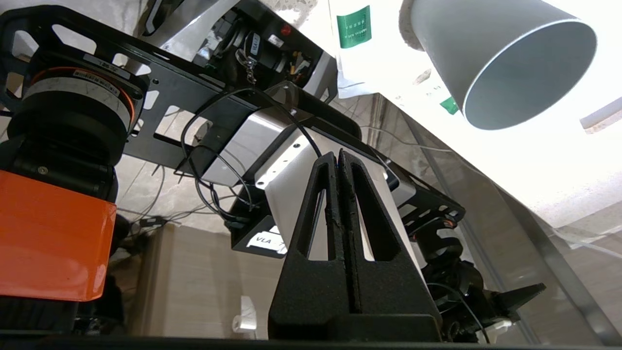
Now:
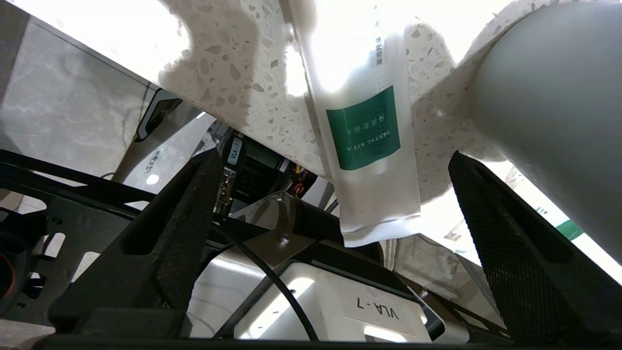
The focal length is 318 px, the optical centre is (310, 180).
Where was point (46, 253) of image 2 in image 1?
[144, 105]
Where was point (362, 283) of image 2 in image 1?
[345, 146]
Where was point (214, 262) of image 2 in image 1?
[250, 118]
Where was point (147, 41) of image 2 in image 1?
out of view
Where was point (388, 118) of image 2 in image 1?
[366, 22]
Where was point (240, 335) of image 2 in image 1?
[261, 175]
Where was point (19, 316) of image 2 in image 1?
[125, 148]
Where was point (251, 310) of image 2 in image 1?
[270, 158]
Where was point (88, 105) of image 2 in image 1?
out of view
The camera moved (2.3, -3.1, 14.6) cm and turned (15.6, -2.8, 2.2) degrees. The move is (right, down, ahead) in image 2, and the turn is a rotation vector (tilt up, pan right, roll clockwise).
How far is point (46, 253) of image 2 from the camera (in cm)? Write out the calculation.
In image 1: (144, 105)
Lens distortion: small
With the camera's turn undone = (144, 105) rotated by (-15.6, 2.8, -2.2) degrees = (166, 199)
Parallax in x = 166 − 46 = 120 px
Pixels from centre = 166 − 310 = -144 px
Depth = (focal length × move right − pixels from centre × move ahead) / parallax = (318 × 2.3 − (-144) × 14.6) / 120 = (731.4 − (-2102.4)) / 120 = 2833.8 / 120 = 23.6 cm
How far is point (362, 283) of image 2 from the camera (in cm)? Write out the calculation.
In image 1: (345, 146)
Lens distortion: small
With the camera's turn undone = (345, 146) rotated by (-15.6, 2.8, -2.2) degrees = (362, 232)
Parallax in y = 232 − 283 = -51 px
Pixels from centre = 232 − 180 = 52 px
Depth = (focal length × move down − pixels from centre × move ahead) / parallax = (318 × (-3.1) − 52 × 14.6) / (-51) = (-985.8 − 759.2) / (-51) = -1745 / (-51) = 34.2 cm
